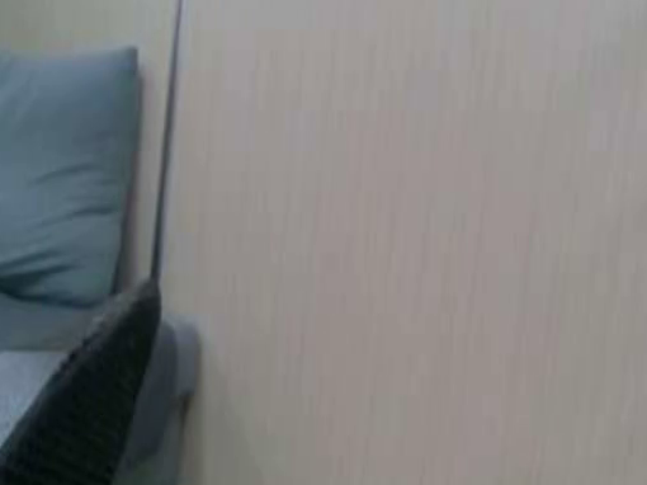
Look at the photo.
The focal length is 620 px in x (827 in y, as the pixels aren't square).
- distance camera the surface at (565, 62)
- 39.9 in.
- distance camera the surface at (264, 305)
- 49.0 in.
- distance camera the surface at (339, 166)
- 46.4 in.
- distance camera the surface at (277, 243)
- 48.5 in.
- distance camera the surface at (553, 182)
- 40.3 in.
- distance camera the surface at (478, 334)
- 42.5 in.
